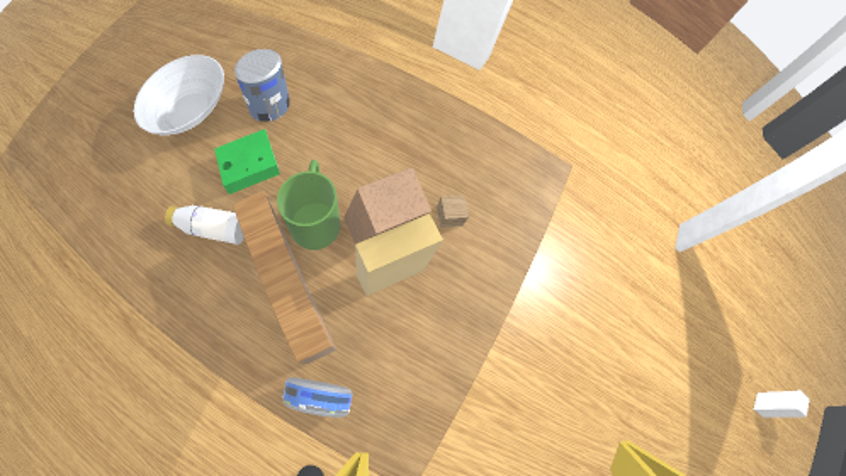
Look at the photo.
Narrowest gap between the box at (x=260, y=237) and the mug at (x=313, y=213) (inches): 0.3
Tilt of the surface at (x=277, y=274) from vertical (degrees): 90
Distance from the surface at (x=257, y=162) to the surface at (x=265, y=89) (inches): 4.5
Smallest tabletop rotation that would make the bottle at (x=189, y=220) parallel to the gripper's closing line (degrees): 8
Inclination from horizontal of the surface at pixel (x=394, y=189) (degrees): 15
